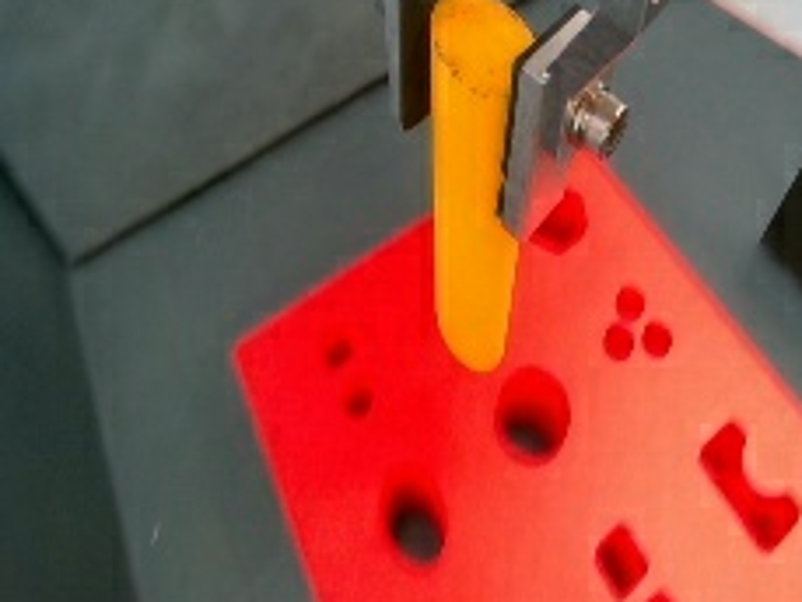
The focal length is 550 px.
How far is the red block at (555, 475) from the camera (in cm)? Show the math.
Physical size ≈ 23.9 cm
Edges: (309, 573), (785, 385)
Size in pixels = √((785 - 309)² + (573 - 385)²) = 512 px
Distance from the camera = focal length × physical size / size in pixels = 550 × 23.9 / 512 = 25.7 cm
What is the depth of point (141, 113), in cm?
37.9
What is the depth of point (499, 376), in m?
0.28
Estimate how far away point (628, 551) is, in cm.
24.8
